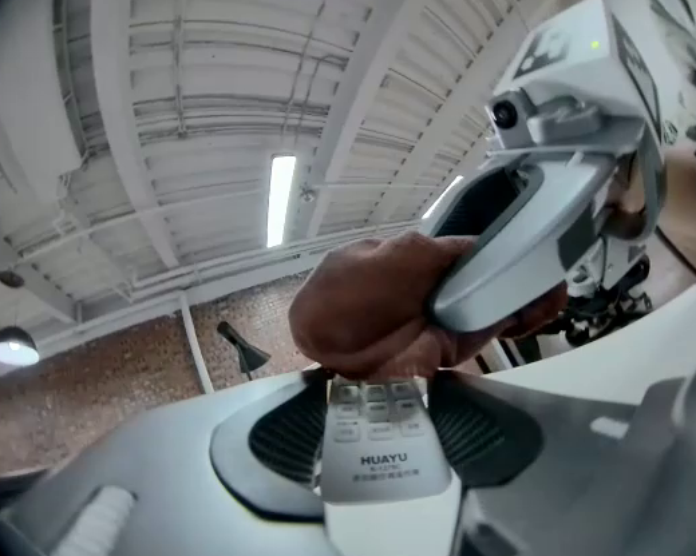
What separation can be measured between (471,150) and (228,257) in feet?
15.900

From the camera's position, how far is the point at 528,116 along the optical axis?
0.260 feet

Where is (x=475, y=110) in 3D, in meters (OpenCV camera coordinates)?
(2.037, -2.788, 2.333)

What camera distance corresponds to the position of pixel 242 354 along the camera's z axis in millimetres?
704

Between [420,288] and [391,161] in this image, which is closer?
[420,288]

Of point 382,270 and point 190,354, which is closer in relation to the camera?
point 382,270

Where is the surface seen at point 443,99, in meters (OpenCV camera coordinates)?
(1.238, -2.438, 1.997)

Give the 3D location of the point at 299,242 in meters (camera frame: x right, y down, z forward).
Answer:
(-0.729, -0.524, 2.966)

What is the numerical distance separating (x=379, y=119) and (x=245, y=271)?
2.811m

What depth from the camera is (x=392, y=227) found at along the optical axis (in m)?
4.114

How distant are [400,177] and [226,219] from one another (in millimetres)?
2773

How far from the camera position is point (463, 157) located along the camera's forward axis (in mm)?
3502

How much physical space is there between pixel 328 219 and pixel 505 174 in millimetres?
3545

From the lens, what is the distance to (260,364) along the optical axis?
0.755 metres

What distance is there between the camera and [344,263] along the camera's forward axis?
0.105m

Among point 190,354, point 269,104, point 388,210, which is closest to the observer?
point 269,104

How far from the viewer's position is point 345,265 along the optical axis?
104 mm

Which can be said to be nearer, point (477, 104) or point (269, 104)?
point (269, 104)

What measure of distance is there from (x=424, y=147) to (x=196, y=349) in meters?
4.215

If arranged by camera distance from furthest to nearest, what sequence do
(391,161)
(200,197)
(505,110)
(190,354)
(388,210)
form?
(388,210) > (391,161) > (190,354) > (200,197) > (505,110)

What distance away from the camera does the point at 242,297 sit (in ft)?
9.186

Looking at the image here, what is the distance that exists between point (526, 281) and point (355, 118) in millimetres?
2158

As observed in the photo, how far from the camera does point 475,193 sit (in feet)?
0.367
